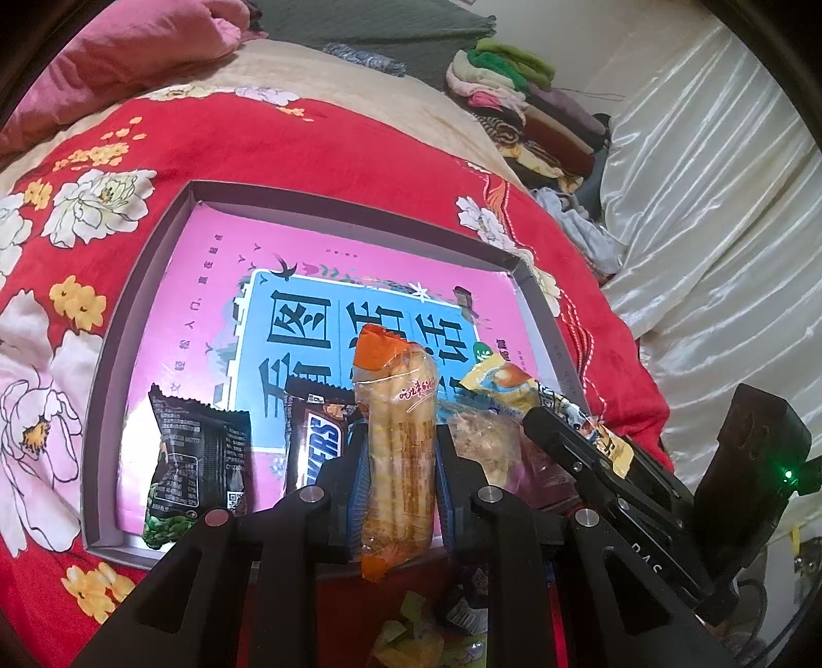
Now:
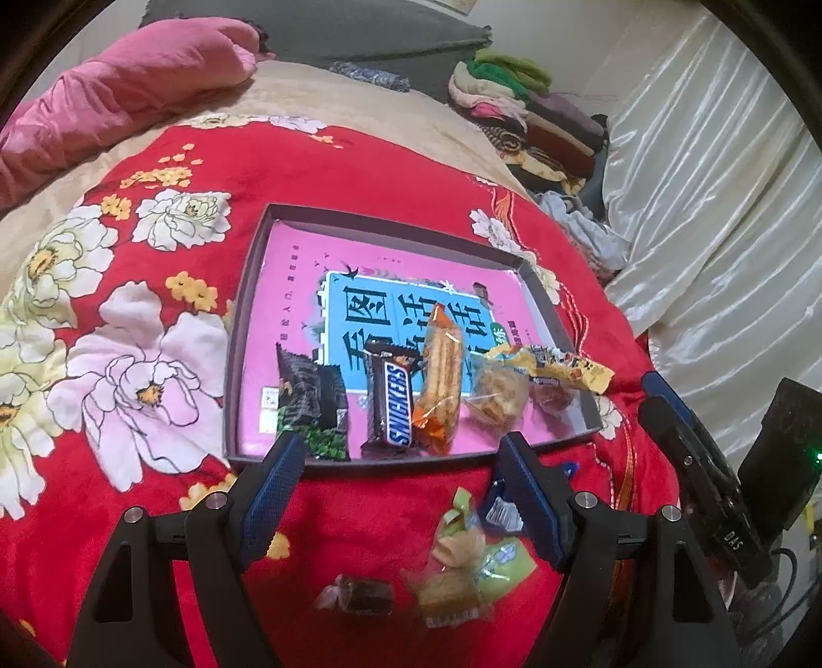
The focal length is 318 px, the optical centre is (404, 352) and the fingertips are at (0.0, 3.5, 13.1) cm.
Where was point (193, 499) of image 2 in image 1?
[72, 583]
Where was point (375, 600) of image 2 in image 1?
out of view
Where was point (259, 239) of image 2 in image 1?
[169, 228]
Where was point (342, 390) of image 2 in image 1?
[241, 458]
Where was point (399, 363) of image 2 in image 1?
[331, 415]
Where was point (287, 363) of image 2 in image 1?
[159, 420]
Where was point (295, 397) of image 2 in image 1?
[167, 474]
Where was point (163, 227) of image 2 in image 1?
[70, 217]
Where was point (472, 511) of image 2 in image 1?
[426, 616]
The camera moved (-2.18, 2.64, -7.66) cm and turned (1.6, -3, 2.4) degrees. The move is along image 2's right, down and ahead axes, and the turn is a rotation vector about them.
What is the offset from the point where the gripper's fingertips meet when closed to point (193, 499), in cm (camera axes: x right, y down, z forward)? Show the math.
In image 1: (72, 583)
Lens distortion: too large to triangulate
Depth by eye ~ 12.4 cm
Right of the camera ~ -10.9 cm
Down from the camera ~ 7.6 cm
From the fingertips = (right, down, depth) - fingertips = (-10.9, 7.6, 12.4) - (0.0, 3.5, 13.1) = (-10.9, 4.1, -0.7) cm
Between the fingers? no
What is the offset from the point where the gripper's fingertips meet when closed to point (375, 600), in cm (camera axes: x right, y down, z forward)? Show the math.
In image 1: out of view, so can't triangulate
Depth by eye ~ 13.1 cm
Right of the camera ~ -1.6 cm
Down from the camera ~ 13.3 cm
From the fingertips = (right, down, depth) - fingertips = (-1.6, 13.3, 13.1) - (0.0, 3.5, 13.1) = (-1.6, 9.8, 0.0) cm
Between the fingers? no
